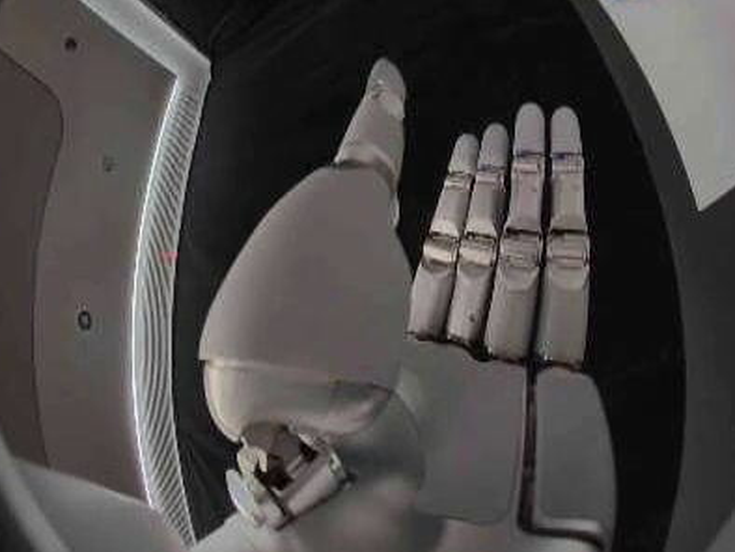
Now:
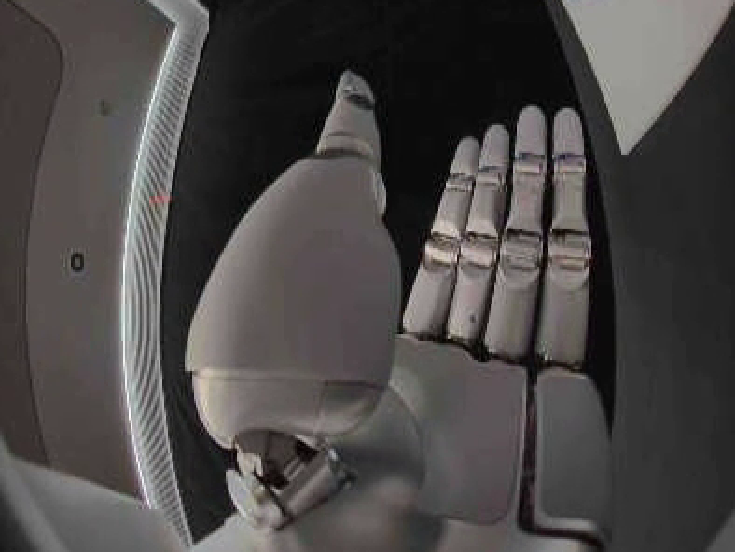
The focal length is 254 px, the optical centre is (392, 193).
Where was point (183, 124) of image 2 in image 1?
[188, 176]
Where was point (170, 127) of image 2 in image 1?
[176, 180]
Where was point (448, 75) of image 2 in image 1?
[460, 103]
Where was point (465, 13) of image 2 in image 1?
[472, 33]
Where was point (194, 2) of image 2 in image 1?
[195, 53]
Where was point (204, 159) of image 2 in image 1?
[210, 212]
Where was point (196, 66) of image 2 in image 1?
[200, 116]
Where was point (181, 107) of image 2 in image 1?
[186, 160]
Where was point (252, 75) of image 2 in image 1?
[254, 122]
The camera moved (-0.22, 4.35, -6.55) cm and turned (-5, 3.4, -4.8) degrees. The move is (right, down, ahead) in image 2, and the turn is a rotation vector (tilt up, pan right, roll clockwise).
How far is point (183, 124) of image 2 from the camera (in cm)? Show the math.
Match in image 1: (188, 176)
Lens distortion: too large to triangulate
Depth ≈ 118.9 cm
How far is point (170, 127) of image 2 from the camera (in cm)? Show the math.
Match in image 1: (176, 180)
Lens distortion: too large to triangulate
Depth ≈ 111.4 cm
